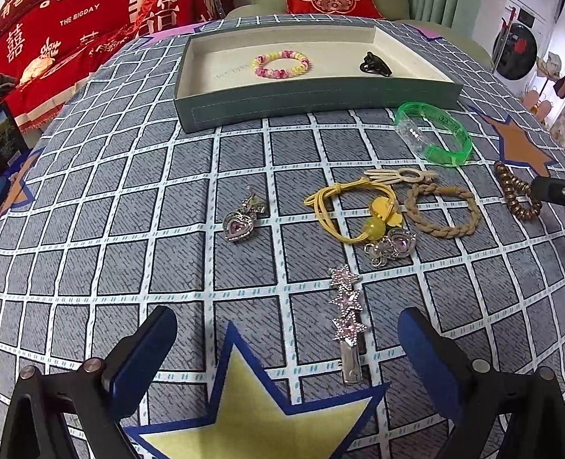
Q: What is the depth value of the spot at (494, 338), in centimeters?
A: Measured from the camera, the spot at (494, 338) is 11.2cm away.
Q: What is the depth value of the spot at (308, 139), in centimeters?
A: Measured from the camera, the spot at (308, 139) is 19.8cm away.
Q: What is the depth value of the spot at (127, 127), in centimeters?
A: Measured from the camera, the spot at (127, 127) is 22.1cm away.
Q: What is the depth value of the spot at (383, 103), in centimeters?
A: Measured from the camera, the spot at (383, 103) is 22.0cm away.
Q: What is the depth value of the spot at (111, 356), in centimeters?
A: Measured from the camera, the spot at (111, 356) is 6.6cm away.
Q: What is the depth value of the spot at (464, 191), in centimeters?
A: Measured from the camera, the spot at (464, 191) is 16.2cm away.
